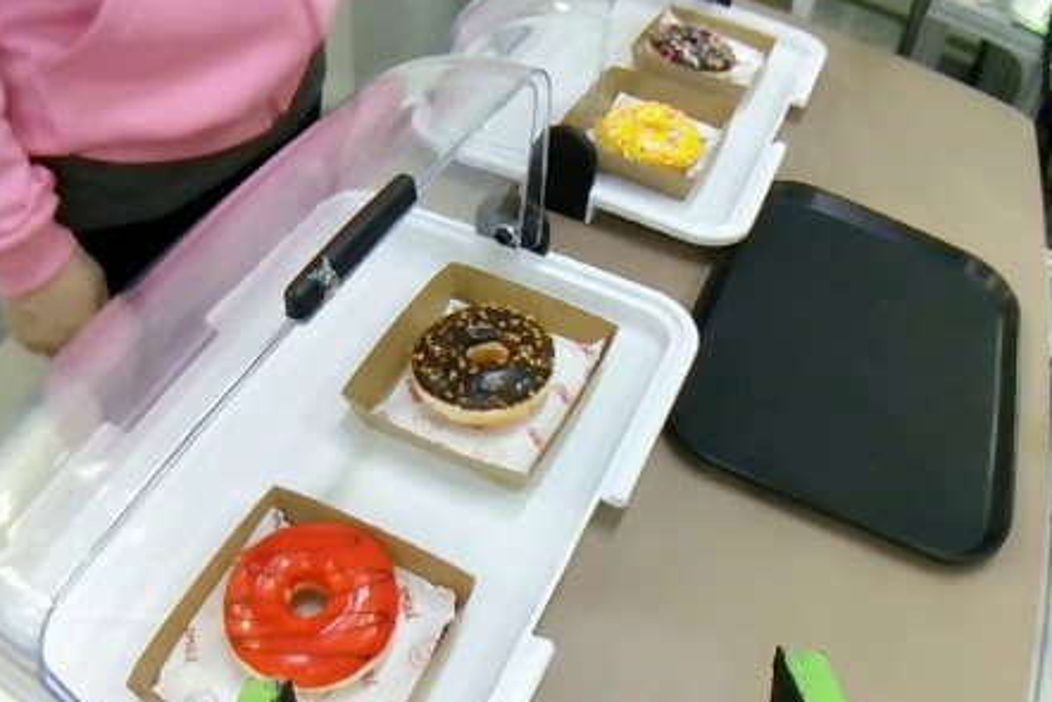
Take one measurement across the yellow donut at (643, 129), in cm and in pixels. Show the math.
Physical size ≈ 9.2 cm
Edge pixels: (601, 123), (704, 143)
Apparent size = √((704 − 601)² + (143 − 123)²) = 105 px
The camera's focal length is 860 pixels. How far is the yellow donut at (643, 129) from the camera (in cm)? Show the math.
Depth = focal length × physical size ÷ apparent size = 860 × 9.2 ÷ 105 = 75.4 cm
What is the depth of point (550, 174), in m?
0.646
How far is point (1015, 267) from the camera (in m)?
0.709
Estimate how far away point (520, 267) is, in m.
0.615
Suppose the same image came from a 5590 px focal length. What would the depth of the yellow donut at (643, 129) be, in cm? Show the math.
Depth = focal length × physical size ÷ apparent size = 5590 × 9.2 ÷ 105 = 489.8 cm
